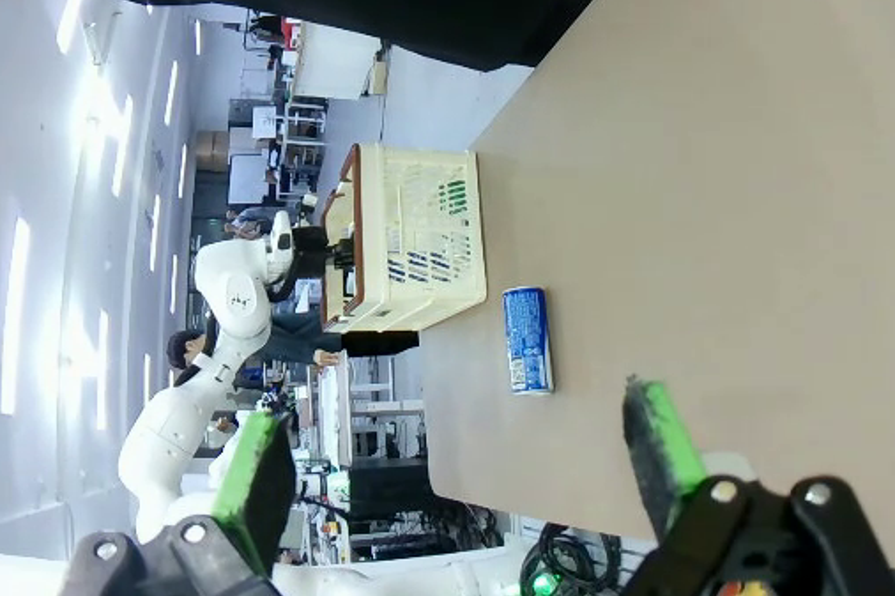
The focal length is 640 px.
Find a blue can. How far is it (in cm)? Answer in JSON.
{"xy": [526, 308], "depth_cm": 77.2}
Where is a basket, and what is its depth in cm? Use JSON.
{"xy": [407, 204], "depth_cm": 97.2}
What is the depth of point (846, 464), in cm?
36.8
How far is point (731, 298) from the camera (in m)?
0.49
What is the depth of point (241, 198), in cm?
522.9
